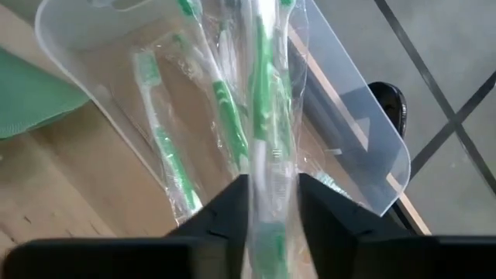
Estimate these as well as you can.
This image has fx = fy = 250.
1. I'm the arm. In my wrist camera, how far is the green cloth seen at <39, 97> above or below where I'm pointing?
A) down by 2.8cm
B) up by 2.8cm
B)
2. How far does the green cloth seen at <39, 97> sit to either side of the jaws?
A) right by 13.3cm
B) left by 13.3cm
B)
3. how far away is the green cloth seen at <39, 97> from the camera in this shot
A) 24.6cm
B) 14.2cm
B)
